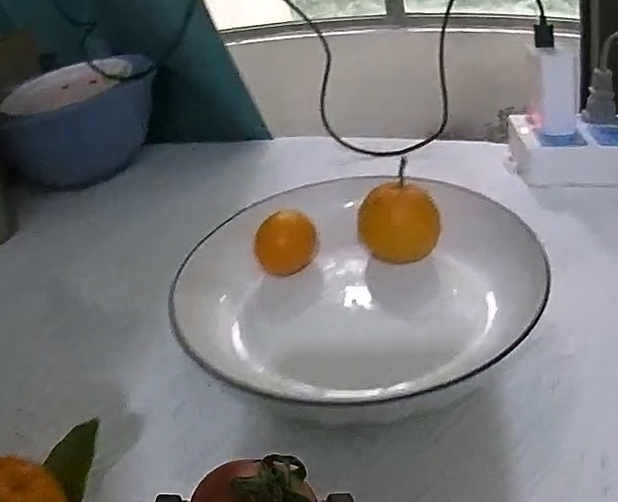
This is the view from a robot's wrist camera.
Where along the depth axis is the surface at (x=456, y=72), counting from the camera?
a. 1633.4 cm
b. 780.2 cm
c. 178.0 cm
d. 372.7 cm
c
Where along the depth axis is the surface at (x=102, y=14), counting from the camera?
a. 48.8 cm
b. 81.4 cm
a
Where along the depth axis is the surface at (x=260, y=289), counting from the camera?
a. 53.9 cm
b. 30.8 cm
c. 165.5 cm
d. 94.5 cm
b
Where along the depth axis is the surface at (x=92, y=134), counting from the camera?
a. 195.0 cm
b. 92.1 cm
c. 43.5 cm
c
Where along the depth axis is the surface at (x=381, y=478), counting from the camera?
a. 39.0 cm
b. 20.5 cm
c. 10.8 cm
b
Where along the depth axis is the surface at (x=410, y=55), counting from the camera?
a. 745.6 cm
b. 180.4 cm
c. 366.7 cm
b
